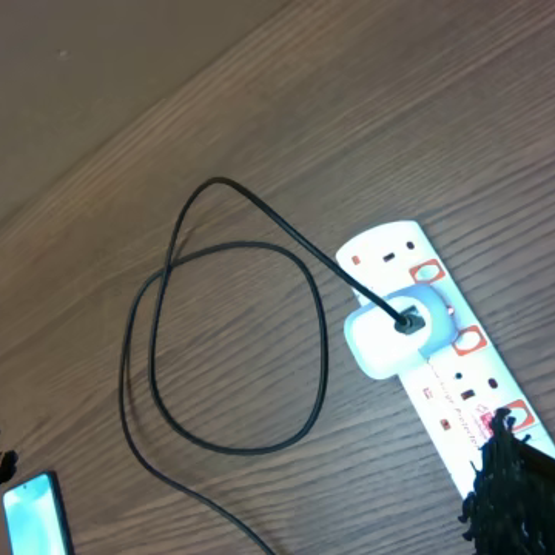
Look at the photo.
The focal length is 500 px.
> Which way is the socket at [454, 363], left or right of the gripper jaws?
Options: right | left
right
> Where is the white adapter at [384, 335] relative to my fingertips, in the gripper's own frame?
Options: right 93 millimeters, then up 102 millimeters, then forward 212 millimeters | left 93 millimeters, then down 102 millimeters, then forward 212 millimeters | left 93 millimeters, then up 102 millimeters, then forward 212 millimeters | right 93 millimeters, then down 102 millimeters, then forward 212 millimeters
right 93 millimeters, then down 102 millimeters, then forward 212 millimeters
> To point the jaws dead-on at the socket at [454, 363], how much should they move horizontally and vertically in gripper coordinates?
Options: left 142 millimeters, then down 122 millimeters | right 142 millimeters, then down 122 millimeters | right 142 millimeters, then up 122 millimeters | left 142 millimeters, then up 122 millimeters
right 142 millimeters, then down 122 millimeters
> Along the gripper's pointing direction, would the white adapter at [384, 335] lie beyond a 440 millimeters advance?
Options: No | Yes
No
